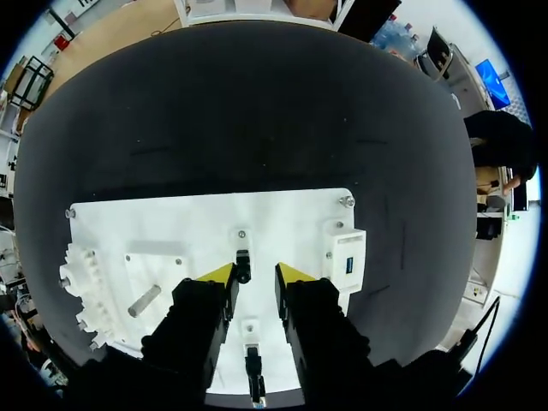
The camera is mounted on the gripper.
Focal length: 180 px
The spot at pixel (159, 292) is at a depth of 11.4 cm.
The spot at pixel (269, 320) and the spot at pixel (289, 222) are 8.9 cm apart.
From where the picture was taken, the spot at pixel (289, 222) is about 13.4 cm away.
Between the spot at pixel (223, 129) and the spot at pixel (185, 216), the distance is 7.6 cm.
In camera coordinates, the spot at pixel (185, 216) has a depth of 12.7 cm.
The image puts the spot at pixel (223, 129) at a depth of 13.9 cm.
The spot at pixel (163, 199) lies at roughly 12.6 cm from the camera.
